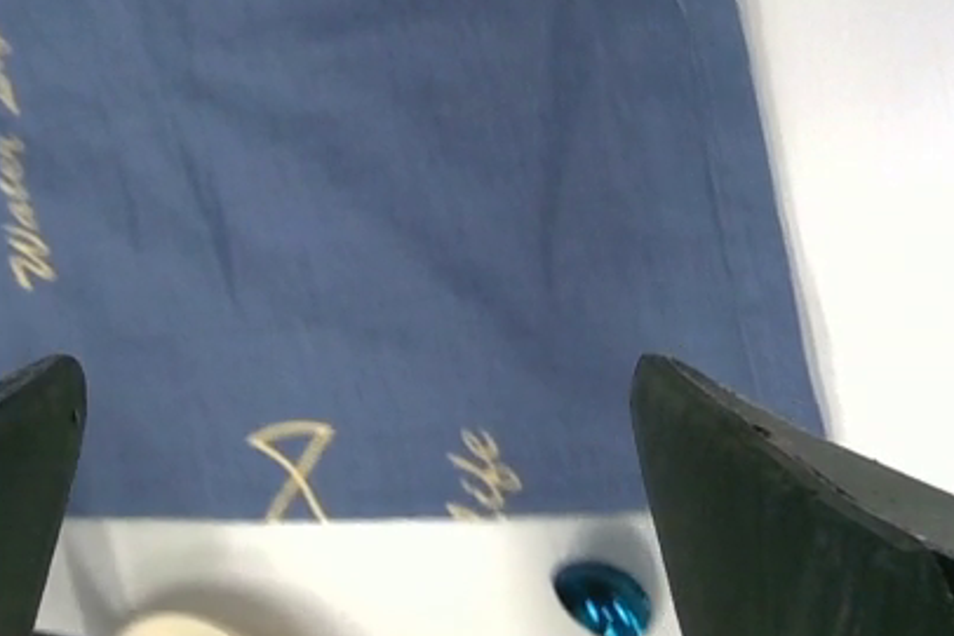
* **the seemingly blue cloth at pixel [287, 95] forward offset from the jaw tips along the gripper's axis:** 24.7 cm
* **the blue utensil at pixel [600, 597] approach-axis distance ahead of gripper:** 5.0 cm
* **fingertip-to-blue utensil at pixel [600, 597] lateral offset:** right: 9.5 cm
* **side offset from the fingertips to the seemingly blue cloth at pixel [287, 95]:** left: 3.7 cm
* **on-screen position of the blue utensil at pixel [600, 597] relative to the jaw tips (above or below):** below
